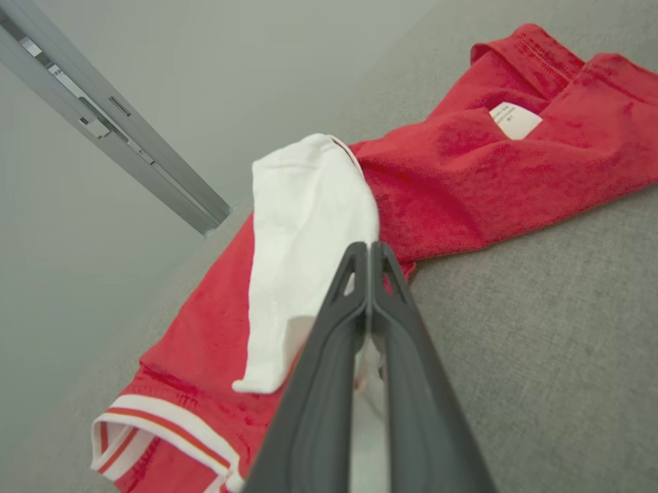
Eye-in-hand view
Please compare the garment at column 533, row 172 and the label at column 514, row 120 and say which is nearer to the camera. the garment
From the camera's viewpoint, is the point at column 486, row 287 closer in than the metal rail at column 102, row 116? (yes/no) yes
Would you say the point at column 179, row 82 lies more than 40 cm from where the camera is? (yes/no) yes
